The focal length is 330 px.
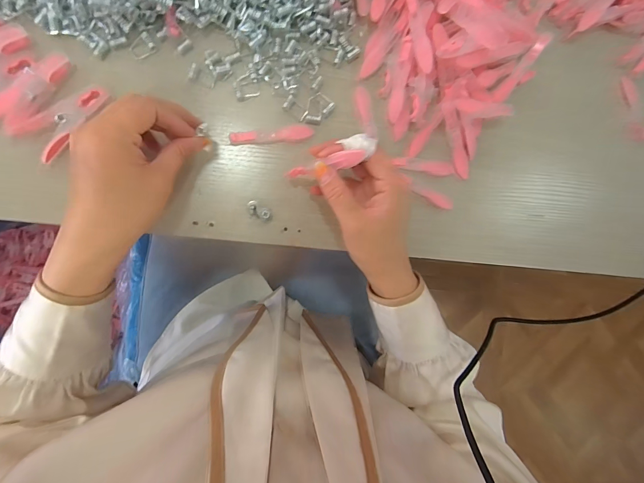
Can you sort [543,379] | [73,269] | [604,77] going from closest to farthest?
[73,269] < [604,77] < [543,379]

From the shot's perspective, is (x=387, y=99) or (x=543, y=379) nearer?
(x=387, y=99)

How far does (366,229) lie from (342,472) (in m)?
0.17

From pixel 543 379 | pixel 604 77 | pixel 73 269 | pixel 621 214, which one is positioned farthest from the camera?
pixel 543 379

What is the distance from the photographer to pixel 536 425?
116.5cm

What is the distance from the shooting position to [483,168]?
439mm

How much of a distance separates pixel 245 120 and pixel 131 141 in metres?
0.11

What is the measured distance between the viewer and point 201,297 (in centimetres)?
46.9

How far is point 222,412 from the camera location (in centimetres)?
22.3

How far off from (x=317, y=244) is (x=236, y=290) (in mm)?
219

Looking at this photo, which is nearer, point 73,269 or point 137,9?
point 73,269

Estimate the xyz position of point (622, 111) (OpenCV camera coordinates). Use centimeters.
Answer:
(34.8, -15.1, 37.8)

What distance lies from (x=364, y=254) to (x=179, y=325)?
1.038ft

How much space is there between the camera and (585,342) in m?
1.21

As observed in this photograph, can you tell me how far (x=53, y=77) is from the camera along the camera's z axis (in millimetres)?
271

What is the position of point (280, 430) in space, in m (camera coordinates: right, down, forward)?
(-0.030, 0.135, 0.233)

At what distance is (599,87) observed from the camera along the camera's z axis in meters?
0.38

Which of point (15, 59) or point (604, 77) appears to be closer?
point (15, 59)

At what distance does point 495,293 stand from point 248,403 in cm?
111.5

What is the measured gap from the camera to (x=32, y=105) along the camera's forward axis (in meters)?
0.27

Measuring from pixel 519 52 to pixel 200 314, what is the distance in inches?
19.02

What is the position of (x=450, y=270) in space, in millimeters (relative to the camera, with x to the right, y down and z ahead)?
(432, 97, 1101)

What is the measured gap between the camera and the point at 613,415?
124.8 centimetres
